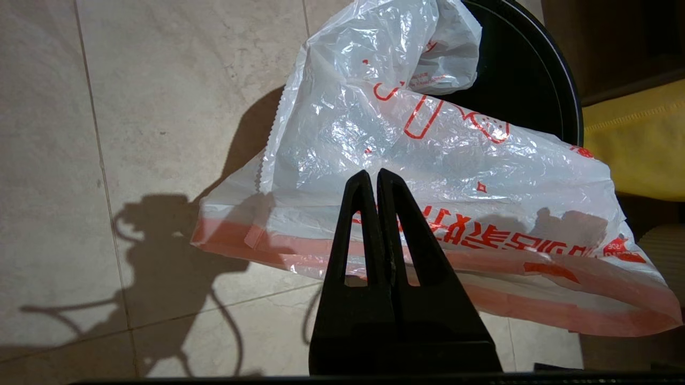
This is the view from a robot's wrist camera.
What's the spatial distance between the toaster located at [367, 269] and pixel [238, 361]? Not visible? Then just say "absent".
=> absent
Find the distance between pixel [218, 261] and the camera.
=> Pixel [218, 261] sits about 19.6 inches away.
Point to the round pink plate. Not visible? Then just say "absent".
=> absent
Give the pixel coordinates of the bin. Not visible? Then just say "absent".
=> [527, 70]
